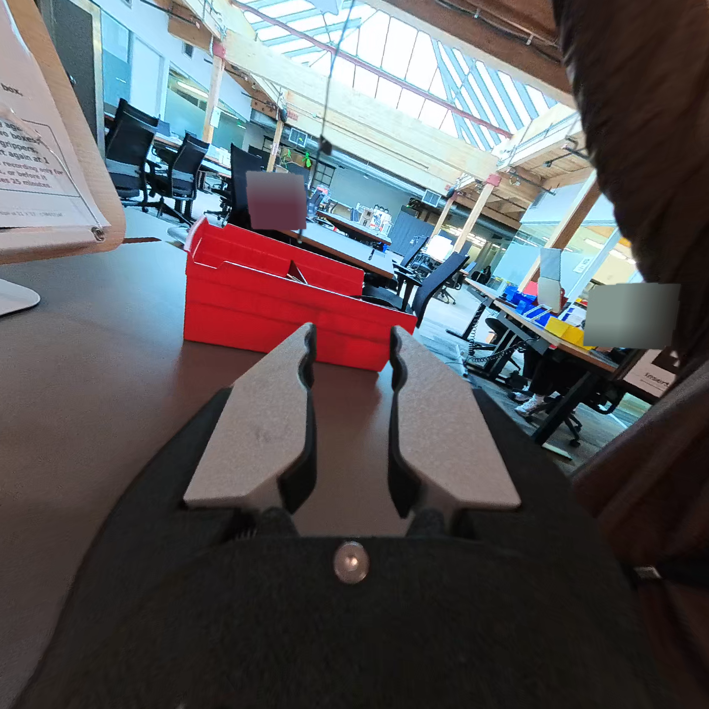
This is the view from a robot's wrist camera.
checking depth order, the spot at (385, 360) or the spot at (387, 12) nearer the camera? spot at (385, 360)
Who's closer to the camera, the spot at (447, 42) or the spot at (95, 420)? spot at (95, 420)
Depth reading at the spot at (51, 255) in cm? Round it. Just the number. 24
